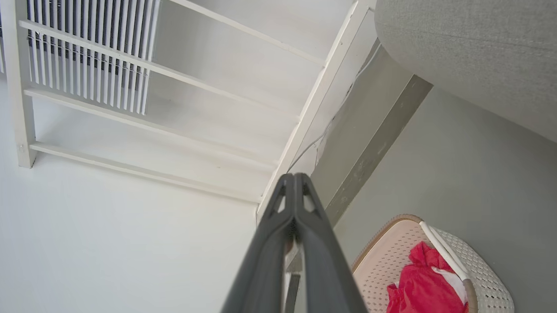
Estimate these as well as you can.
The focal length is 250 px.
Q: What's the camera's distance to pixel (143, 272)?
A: 881 mm
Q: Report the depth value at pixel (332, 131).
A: 999 mm
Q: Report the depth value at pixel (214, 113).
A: 1051 mm
